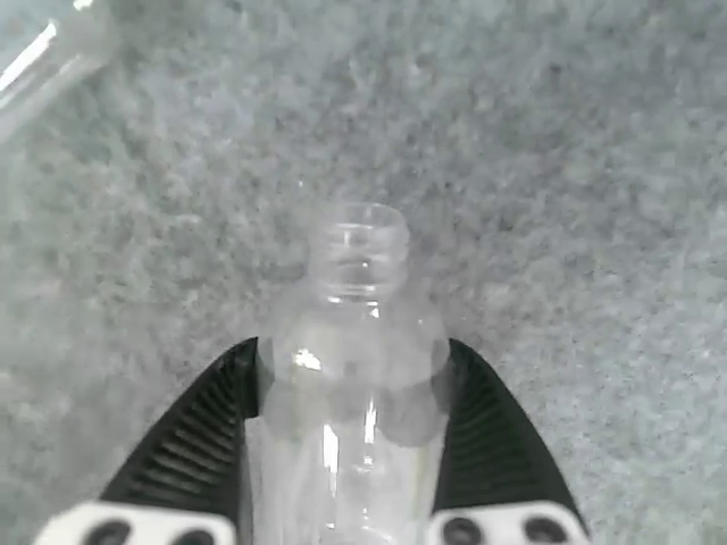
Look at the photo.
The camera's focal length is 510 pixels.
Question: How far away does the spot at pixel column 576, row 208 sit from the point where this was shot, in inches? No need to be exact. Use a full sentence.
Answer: The distance from the camera to the spot at pixel column 576, row 208 is 6 in.

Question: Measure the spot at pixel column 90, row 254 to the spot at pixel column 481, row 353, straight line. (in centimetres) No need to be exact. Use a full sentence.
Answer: The estimated distance from the spot at pixel column 481, row 353 to the spot at pixel column 90, row 254 is 11 cm.

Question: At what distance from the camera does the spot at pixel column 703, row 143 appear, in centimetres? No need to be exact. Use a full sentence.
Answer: In this image, the depth of the spot at pixel column 703, row 143 is roughly 14 cm.

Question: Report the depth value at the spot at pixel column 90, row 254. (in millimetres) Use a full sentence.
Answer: Along the camera's viewing axis, the spot at pixel column 90, row 254 is 137 mm out.

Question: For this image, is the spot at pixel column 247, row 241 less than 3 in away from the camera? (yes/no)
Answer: no

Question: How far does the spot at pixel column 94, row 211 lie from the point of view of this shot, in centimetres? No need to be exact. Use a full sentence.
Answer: The z-distance from the camera to the spot at pixel column 94, row 211 is 13 cm.

